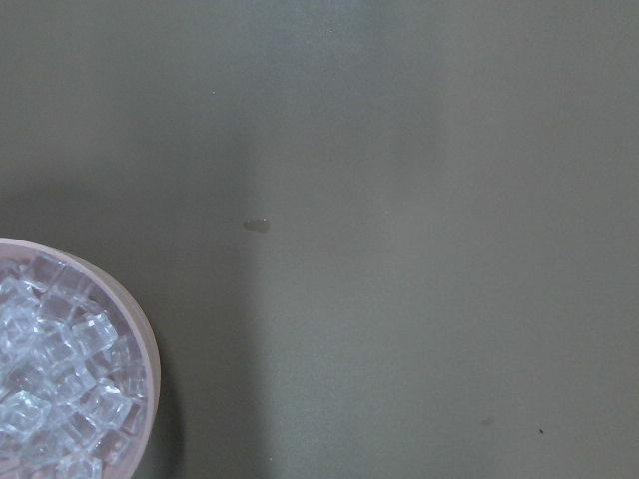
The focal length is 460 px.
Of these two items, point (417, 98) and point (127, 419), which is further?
point (417, 98)

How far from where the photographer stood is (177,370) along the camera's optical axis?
387mm

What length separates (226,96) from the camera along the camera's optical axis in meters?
0.384

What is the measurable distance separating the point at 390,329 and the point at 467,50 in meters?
0.244

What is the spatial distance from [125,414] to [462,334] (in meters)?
0.271

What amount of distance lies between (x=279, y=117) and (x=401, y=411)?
26.9 centimetres

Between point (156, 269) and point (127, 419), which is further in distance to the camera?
point (156, 269)

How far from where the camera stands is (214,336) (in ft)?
1.268

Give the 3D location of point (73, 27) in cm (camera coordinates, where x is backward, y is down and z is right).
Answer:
(-38.1, -17.5, -20.5)

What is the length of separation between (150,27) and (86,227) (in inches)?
6.85

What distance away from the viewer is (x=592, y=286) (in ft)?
1.285

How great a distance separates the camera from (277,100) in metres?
0.385

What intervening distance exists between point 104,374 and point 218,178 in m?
0.173

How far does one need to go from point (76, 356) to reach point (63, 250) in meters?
0.101

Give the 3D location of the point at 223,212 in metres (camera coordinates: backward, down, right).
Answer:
(-0.385, -0.022, -0.081)

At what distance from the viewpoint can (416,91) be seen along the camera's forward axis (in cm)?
38.7

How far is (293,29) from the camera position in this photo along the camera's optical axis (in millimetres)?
384

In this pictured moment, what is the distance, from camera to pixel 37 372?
323 millimetres

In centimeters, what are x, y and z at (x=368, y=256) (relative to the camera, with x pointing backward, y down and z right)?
(-38.8, 1.6, 4.1)

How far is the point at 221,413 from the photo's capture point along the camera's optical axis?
15.26 inches

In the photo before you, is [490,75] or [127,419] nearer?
[127,419]
